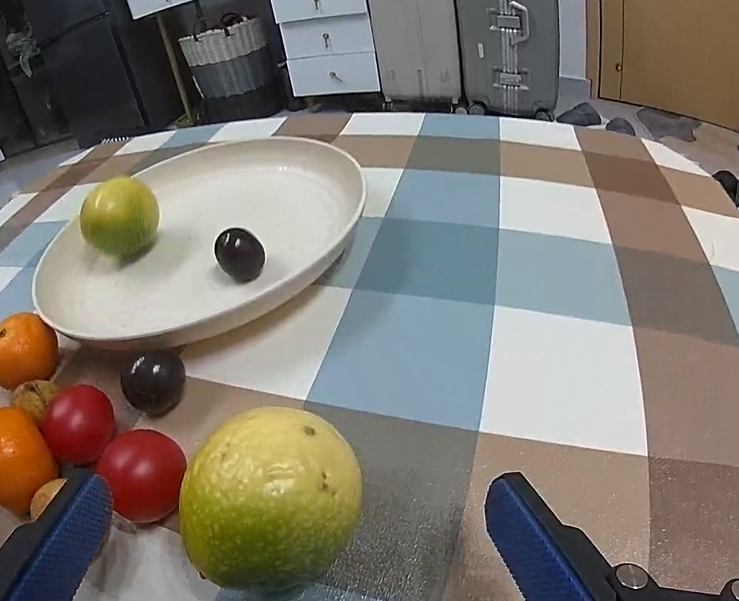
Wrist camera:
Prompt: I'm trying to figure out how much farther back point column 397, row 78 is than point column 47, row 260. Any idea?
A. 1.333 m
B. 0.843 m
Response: A.

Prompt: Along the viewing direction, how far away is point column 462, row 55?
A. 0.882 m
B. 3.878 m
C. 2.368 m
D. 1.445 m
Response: D.

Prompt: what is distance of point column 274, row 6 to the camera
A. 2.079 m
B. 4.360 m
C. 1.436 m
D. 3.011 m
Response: C.

